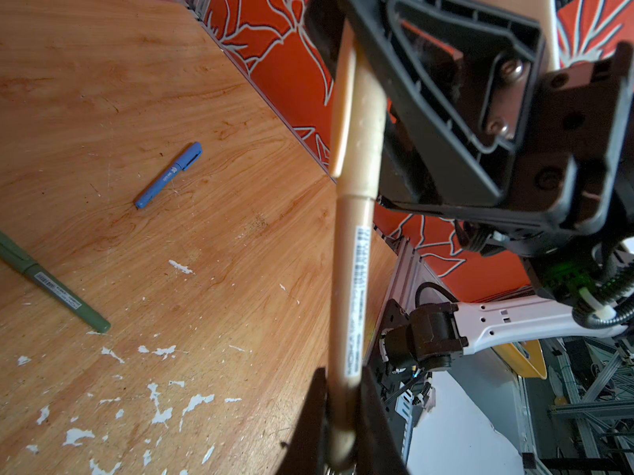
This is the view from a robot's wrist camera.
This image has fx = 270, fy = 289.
How far back from the lens is point (193,96)? No need to be exact. -> About 48 centimetres.
Tell me how far into the scene point (502,172) sits, measured from the camera. No need to be exact. -> About 9 centimetres.
Out of point (60,175) and point (146,79), which one is the farther away? -> Point (146,79).
Work out how far point (125,180) is from the camera's viewpoint. No need to be exact. -> About 35 centimetres.
Depth reading at point (415,406)? No need to be exact. -> About 47 centimetres.
Point (529,418): more than 33 centimetres from the lens or not? -> Yes.
